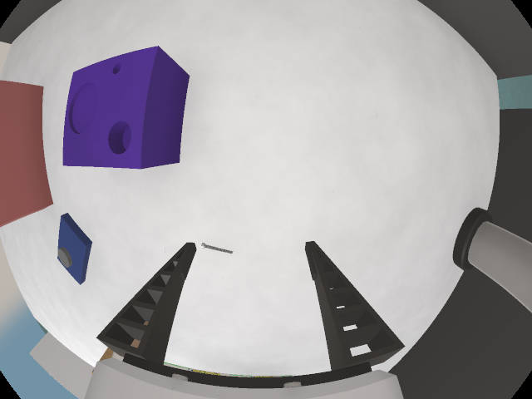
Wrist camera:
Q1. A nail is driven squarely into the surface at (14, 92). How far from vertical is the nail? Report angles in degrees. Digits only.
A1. 90

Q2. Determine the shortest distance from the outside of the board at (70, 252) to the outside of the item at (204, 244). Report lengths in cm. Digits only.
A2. 15

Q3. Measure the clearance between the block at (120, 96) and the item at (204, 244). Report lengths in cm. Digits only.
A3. 7

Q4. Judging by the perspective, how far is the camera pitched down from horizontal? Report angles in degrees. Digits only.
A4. 77

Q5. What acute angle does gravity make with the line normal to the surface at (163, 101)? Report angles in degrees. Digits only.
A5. 90

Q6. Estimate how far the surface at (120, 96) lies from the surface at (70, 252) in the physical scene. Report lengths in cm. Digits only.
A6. 22

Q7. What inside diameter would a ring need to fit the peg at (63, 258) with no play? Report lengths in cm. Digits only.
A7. 3

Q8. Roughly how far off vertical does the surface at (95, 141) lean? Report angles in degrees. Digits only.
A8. 90

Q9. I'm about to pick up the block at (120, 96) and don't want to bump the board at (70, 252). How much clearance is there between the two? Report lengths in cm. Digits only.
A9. 10

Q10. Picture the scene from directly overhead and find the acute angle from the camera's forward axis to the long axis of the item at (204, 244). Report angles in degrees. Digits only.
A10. 75

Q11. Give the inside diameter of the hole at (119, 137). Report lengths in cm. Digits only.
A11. 2

